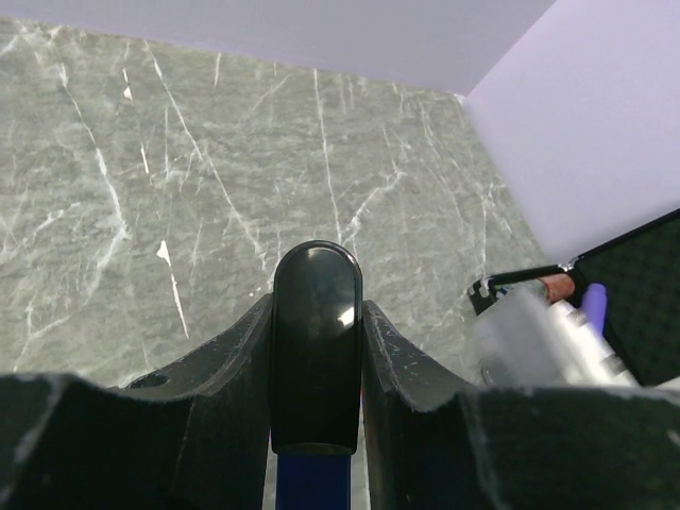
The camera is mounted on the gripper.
Input: Find the distance between the spot at pixel [290, 52] and the camera. Give it in metres.
Output: 0.594m.
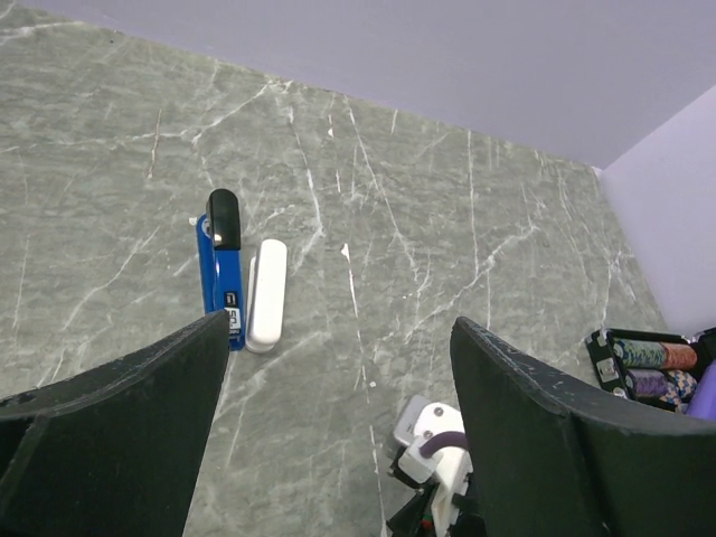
Input: Find the distance between the spot at pixel [216, 66] and the camera. Give it in metres.
Output: 0.589m.
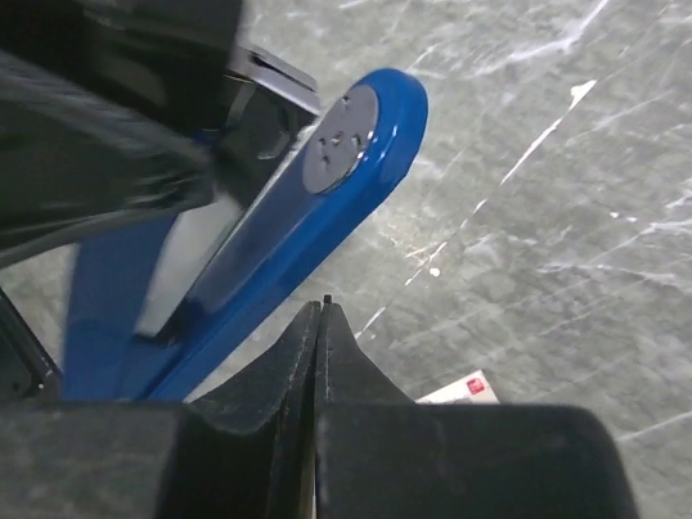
Input: Find the distance between the spot at pixel [356, 350] and the camera. Give it in metres.
Output: 0.106m.
